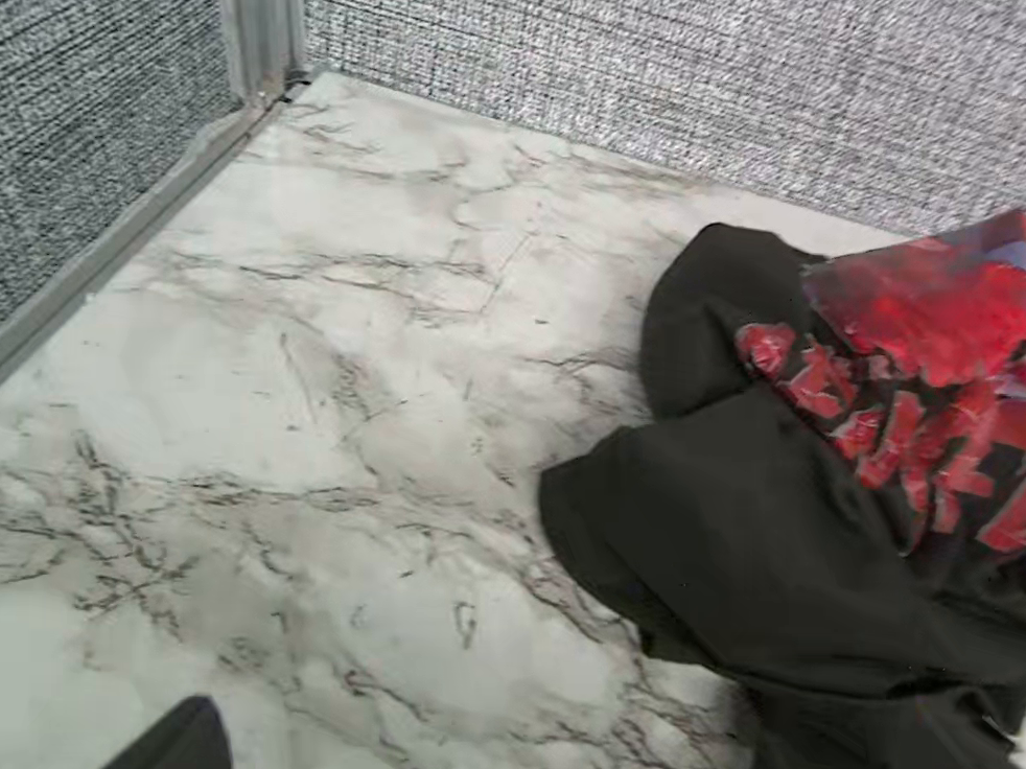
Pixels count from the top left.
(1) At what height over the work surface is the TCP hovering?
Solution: About 15.2 centimeters
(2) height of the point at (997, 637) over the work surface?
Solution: About 5.2 centimeters
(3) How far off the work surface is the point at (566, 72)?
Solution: About 2.8 centimeters
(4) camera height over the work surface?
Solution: About 25.2 centimeters
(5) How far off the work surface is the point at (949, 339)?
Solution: About 10.4 centimeters
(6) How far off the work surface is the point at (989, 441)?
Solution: About 8.9 centimeters
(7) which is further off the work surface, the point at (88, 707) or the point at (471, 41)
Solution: The point at (471, 41)
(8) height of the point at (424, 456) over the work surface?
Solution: About 0.0 centimeters
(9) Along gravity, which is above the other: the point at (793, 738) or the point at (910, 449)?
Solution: The point at (910, 449)
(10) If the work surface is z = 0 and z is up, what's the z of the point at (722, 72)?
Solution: About 5.6 centimeters
